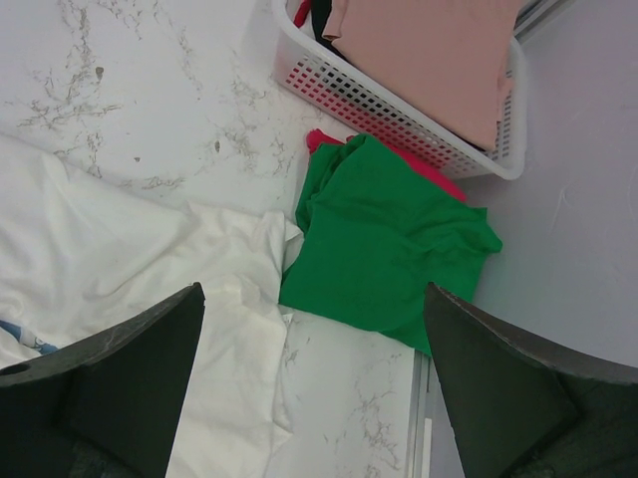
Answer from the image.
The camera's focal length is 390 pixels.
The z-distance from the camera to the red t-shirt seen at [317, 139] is 45.3 centimeters.
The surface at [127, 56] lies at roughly 39.0 centimeters from the camera.
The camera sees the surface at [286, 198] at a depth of 42.5 centimeters.
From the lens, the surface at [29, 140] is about 32.7 centimeters away.
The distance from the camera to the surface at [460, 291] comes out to 45.6 centimeters.
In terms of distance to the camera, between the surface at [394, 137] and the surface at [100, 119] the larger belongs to the surface at [394, 137].
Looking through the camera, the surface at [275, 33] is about 48.9 centimeters away.
